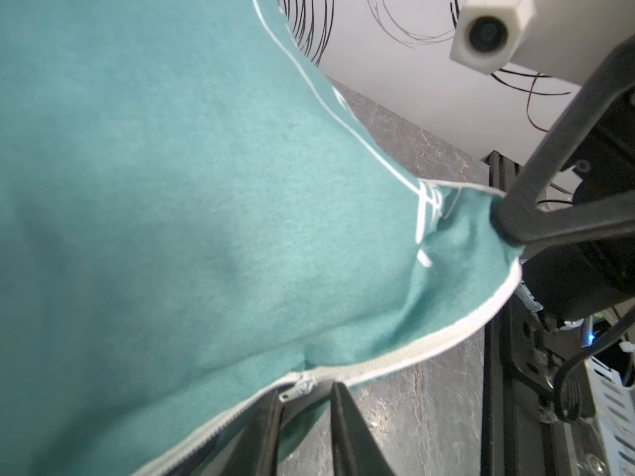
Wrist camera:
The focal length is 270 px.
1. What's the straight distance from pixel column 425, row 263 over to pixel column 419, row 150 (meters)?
~0.346 metres.
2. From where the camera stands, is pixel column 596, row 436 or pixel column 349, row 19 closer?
Pixel column 596, row 436.
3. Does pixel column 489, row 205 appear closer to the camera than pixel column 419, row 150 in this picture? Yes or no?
Yes.
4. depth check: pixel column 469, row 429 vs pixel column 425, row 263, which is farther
Pixel column 469, row 429.
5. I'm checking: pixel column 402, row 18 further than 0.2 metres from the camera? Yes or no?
Yes.
